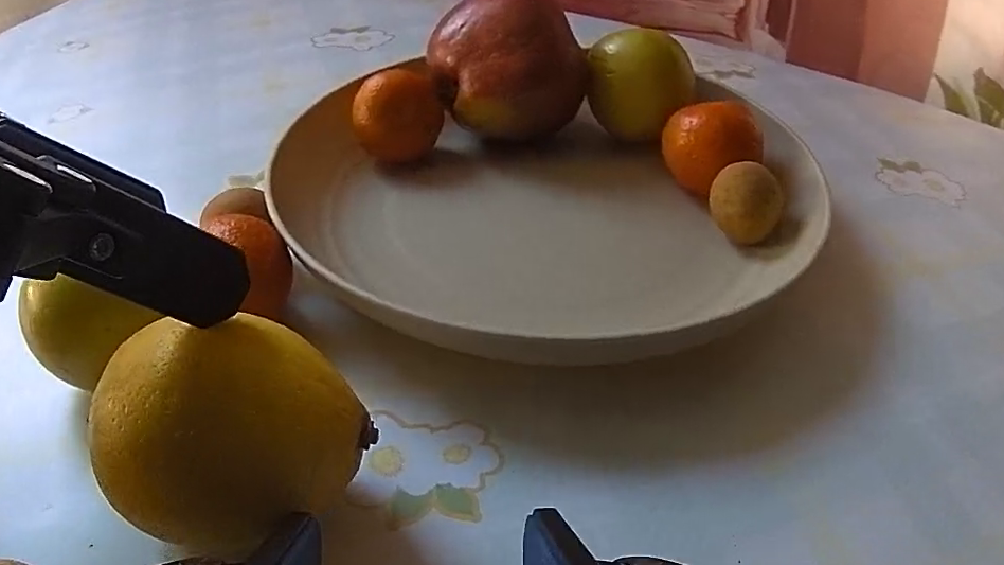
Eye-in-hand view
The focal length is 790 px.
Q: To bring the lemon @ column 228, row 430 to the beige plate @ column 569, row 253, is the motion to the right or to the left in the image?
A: right
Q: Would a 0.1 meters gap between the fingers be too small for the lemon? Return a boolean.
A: false
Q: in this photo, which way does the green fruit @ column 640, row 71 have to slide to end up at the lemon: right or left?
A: left
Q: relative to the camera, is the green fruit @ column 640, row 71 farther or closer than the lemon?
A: farther
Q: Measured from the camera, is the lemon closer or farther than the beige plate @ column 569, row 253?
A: closer
